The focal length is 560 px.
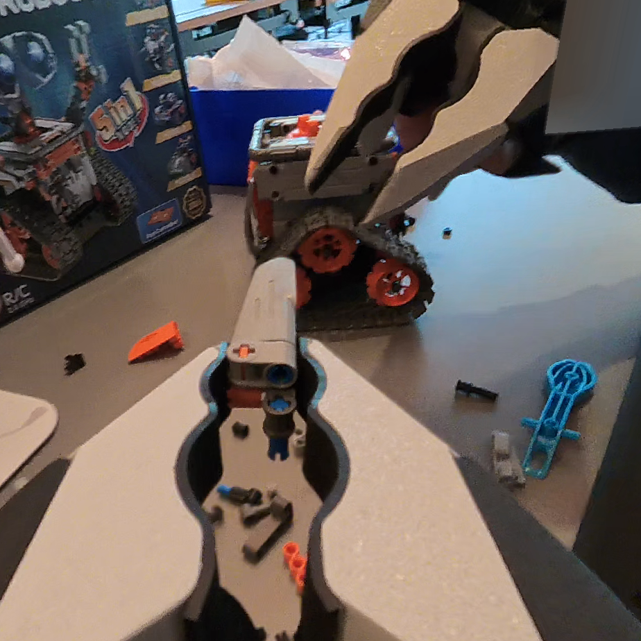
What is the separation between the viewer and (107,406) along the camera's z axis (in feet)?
1.13

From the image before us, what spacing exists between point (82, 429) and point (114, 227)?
23.3 centimetres

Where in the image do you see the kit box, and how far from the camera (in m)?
(30,143), 0.427 m

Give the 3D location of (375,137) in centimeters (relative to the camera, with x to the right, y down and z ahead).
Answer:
(2.3, -8.4, 28.7)

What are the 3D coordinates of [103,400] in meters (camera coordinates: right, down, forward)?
(-0.145, 0.054, 0.351)

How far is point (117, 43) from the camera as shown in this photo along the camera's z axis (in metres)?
0.47

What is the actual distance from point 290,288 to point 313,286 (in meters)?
0.29

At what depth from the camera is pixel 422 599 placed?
68 millimetres

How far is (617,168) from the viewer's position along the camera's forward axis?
349mm

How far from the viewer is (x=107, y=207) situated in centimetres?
49.3

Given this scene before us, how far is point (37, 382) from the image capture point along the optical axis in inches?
14.53

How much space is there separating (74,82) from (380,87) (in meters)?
0.32

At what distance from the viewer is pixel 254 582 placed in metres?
0.24

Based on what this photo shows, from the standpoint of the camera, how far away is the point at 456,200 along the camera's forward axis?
602 mm
